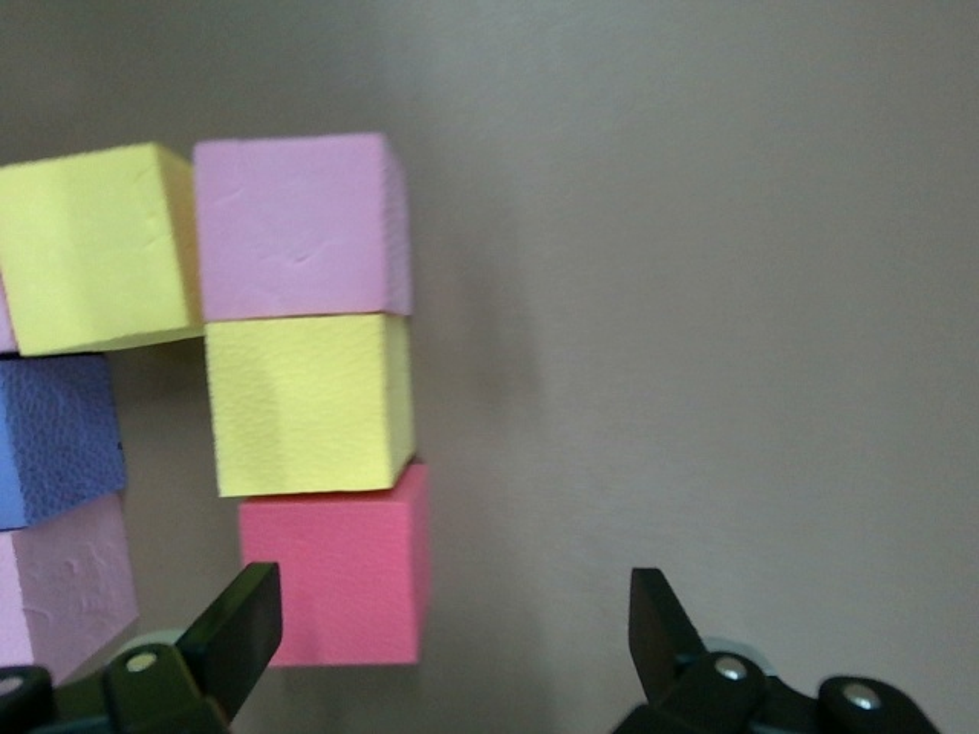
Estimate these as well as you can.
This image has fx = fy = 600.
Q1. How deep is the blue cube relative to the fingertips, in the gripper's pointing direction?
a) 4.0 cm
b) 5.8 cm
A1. b) 5.8 cm

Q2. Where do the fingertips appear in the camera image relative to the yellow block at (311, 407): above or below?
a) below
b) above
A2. a) below

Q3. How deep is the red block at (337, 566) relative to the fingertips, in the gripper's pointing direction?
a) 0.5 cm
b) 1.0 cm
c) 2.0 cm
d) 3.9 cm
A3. d) 3.9 cm

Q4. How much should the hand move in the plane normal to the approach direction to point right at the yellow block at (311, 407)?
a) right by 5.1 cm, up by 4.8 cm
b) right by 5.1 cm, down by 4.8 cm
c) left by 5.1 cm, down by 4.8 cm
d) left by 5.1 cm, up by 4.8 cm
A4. d) left by 5.1 cm, up by 4.8 cm

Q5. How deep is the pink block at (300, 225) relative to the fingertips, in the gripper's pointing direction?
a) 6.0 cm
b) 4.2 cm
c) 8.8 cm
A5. b) 4.2 cm

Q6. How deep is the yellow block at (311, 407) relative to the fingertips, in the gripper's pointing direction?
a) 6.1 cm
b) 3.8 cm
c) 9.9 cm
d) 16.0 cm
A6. b) 3.8 cm

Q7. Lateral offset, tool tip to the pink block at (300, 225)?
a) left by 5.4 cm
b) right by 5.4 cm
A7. a) left by 5.4 cm

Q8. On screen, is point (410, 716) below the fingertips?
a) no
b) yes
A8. b) yes

